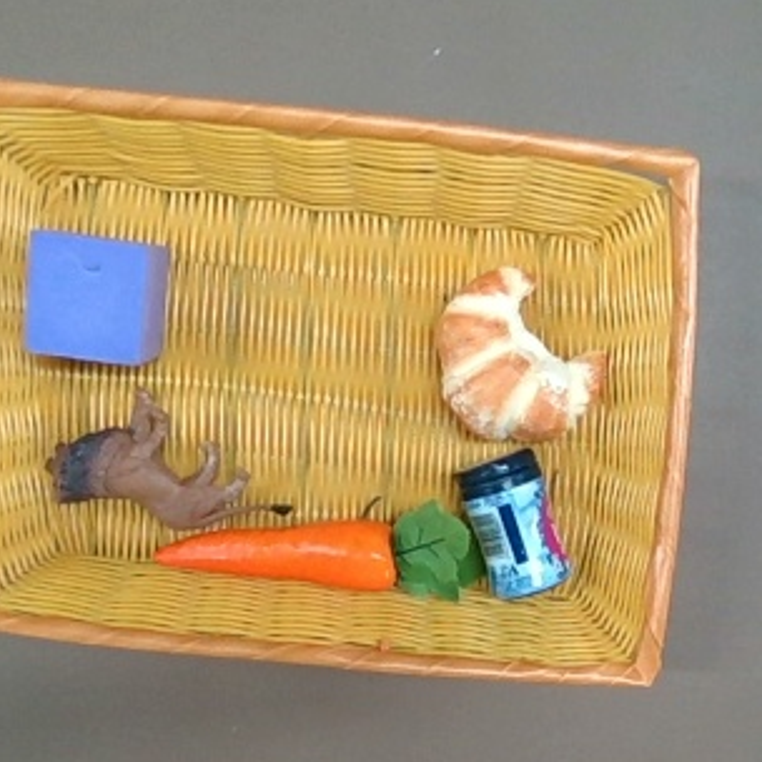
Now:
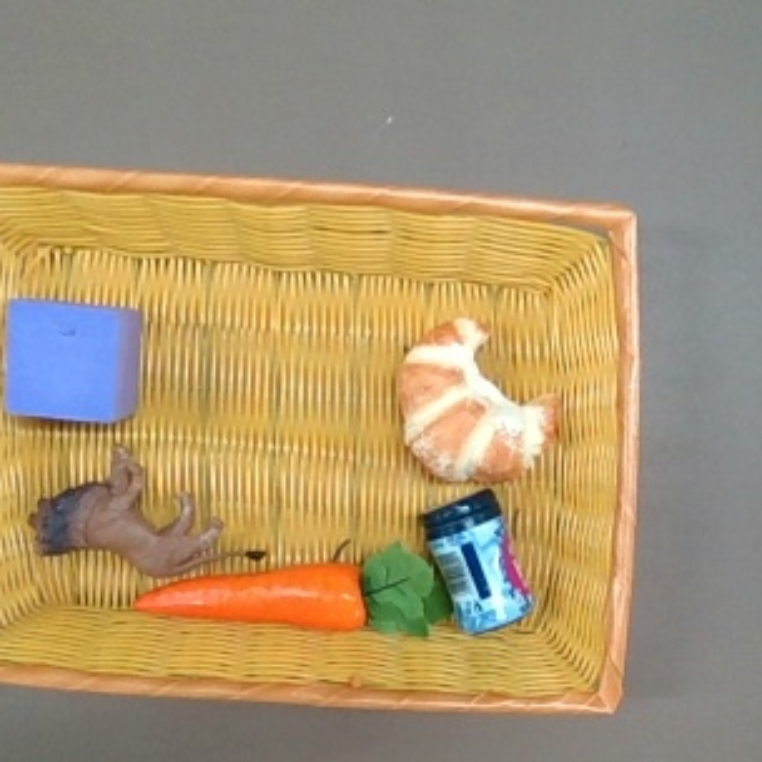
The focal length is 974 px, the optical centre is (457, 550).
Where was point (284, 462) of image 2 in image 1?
[314, 413]
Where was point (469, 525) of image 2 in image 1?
[508, 485]
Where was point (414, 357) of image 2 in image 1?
[456, 306]
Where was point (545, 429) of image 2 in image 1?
[590, 388]
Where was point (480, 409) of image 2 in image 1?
[523, 364]
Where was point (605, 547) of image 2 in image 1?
[648, 513]
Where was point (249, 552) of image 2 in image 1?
[275, 506]
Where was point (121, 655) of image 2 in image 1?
[140, 609]
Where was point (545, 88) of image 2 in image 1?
[604, 23]
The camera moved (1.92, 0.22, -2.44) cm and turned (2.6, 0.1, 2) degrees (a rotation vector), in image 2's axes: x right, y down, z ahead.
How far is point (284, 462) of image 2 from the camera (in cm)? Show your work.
Match in image 1: (314, 413)
Lens distortion: small
Without the rotation = (314, 413) rotated by (-2.6, -0.1, -2) degrees = (309, 463)
Shift in x = 309 - 284 = 25 px
Pixels from centre = 309 - 457 = -148 px
Depth = (focal length * move right - pixels from centre * move ahead) / shift = (974 * 1.92 - (-148) * (-2.44)) / 25 = (1870.08 - 361.12) / 25 = 1508.96 / 25 = 60.4 cm
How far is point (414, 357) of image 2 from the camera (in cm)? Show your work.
Match in image 1: (456, 306)
Lens distortion: small
Without the rotation = (456, 306) rotated by (-2.6, -0.1, -2) degrees = (447, 353)
Shift in x = 447 - 414 = 33 px
Pixels from centre = 447 - 457 = -10 px
Depth = (focal length * move right - pixels from centre * move ahead) / shift = (974 * 1.92 - (-10) * (-2.44)) / 33 = (1870.08 - 24.4) / 33 = 1845.68 / 33 = 55.9 cm
